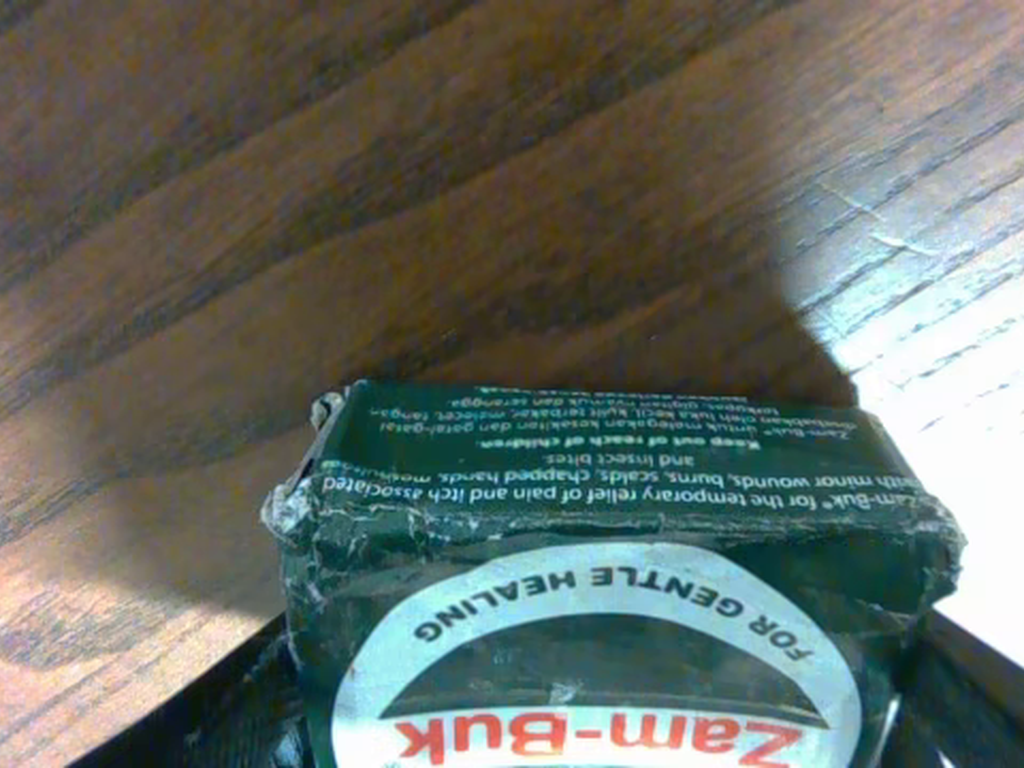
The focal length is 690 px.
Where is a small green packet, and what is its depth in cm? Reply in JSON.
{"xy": [615, 579], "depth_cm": 6.2}
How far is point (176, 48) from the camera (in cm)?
6.6
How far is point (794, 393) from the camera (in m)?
0.08
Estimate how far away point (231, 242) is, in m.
0.07
